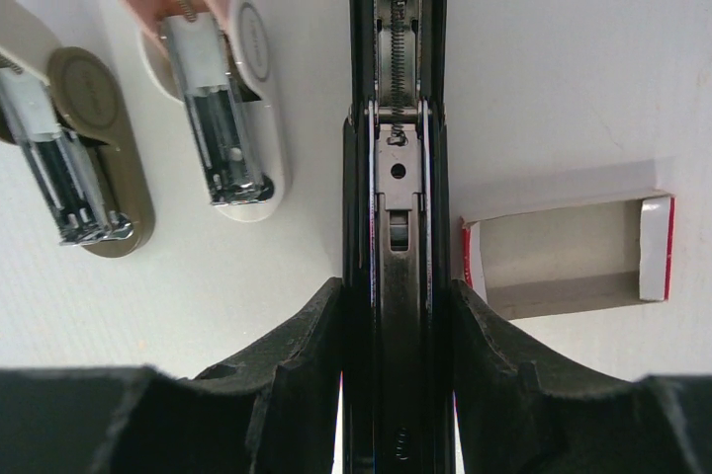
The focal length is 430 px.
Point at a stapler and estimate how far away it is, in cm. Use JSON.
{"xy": [52, 101], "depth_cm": 11.6}
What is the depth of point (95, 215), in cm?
13.4
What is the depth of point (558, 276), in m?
0.151
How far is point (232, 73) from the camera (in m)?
0.115
